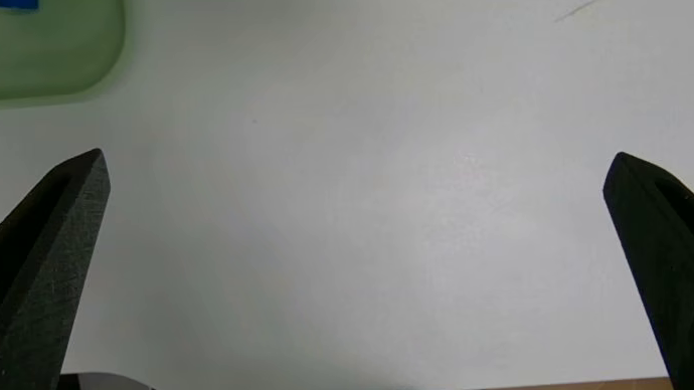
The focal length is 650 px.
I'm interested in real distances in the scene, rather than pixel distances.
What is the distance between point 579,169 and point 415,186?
7.9 cm

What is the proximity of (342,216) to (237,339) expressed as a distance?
3.35 inches

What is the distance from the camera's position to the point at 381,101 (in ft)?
1.01

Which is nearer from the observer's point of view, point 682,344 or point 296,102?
point 682,344

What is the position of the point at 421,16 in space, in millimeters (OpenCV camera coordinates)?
(33, -80, 298)

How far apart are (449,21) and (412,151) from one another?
6.1 centimetres

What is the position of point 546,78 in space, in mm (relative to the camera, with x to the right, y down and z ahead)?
(91, -53, 309)

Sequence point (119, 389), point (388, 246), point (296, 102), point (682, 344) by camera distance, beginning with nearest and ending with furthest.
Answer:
point (682, 344)
point (296, 102)
point (388, 246)
point (119, 389)

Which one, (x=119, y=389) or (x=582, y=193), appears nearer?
(x=582, y=193)

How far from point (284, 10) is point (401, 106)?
2.73 inches

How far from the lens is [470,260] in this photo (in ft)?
1.08

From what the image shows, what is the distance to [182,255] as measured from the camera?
0.32 m

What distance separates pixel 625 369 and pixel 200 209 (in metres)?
0.23

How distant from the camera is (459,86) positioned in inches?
12.09

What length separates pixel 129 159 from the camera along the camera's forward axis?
1.004 feet

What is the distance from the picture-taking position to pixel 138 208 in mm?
313

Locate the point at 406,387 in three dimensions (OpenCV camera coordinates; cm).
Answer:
(3.1, 10.2, 34.7)

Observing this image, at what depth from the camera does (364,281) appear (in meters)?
0.33

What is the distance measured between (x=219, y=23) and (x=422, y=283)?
0.525 ft

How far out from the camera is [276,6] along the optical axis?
0.29 meters

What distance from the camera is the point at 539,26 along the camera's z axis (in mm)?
302

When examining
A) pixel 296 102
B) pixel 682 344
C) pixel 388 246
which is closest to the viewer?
pixel 682 344

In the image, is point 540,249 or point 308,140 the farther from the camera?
point 540,249
